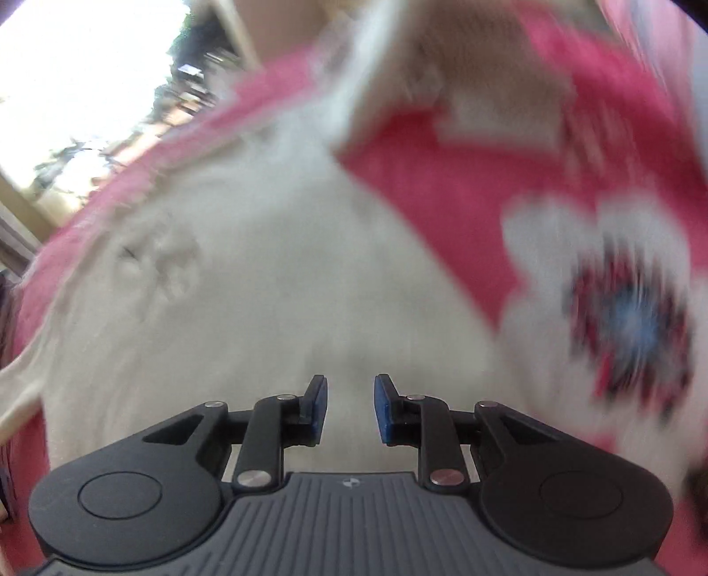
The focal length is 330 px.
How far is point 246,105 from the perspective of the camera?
0.48 meters

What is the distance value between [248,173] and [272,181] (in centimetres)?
4.6

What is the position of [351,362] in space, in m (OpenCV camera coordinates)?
(0.000, 0.035, 0.201)

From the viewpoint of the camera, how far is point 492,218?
0.24 meters

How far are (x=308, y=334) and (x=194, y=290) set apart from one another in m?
0.12

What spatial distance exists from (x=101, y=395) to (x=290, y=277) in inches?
8.67

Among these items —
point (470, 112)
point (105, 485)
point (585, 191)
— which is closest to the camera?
point (105, 485)

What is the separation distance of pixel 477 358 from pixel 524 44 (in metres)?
0.40

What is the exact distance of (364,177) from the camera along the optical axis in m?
0.30

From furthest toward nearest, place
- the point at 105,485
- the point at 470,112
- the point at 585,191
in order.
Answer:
the point at 470,112
the point at 585,191
the point at 105,485

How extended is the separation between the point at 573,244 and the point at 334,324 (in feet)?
0.62

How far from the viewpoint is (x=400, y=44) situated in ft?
0.98

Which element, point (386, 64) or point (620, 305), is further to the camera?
point (386, 64)

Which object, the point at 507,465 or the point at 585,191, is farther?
the point at 585,191

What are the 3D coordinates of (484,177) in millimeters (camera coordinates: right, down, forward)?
(119, -115, 265)

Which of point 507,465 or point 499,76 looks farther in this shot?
point 499,76

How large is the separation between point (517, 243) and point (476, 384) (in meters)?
0.11

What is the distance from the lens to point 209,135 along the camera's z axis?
0.45 m

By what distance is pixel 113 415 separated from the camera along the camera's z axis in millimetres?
224

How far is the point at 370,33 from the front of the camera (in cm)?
31.1

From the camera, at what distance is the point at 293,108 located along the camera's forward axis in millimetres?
417

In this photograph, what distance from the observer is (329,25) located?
3.711 ft

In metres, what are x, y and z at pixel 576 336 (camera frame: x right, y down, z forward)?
(0.145, 0.021, 0.178)
